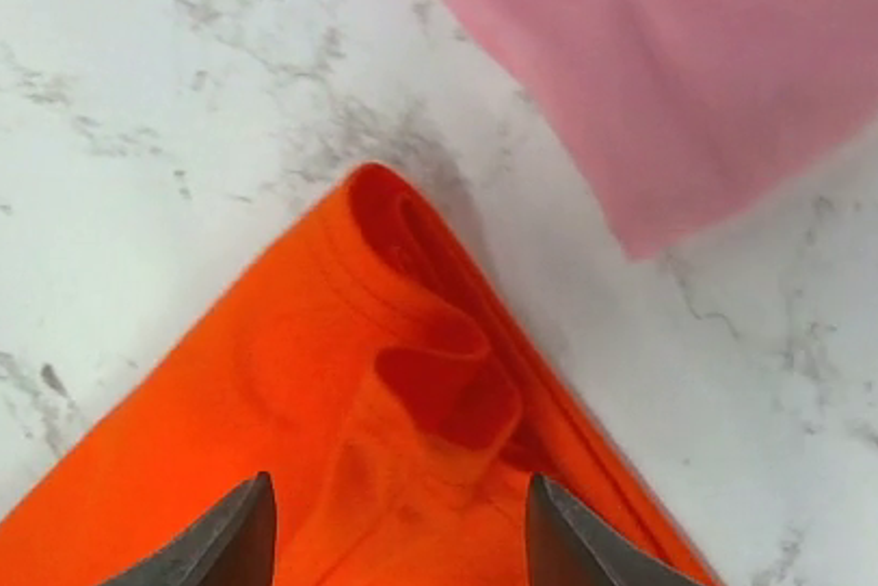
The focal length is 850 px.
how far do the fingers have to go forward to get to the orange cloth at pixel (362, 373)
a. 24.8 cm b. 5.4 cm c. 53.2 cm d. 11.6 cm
b.
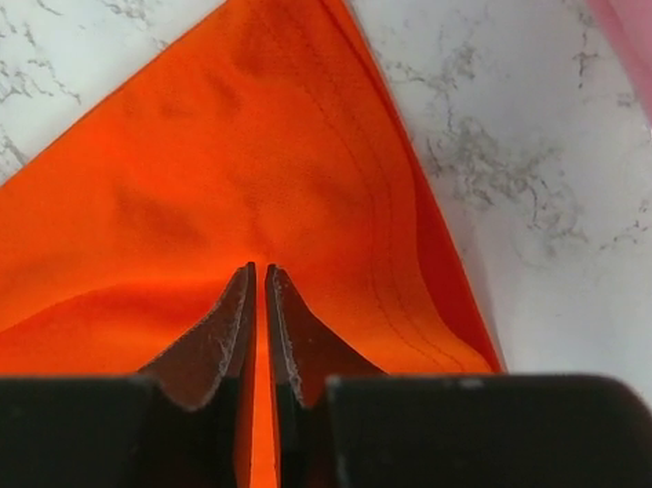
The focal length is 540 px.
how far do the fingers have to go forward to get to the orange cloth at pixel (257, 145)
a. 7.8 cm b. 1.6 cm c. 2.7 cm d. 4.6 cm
d.
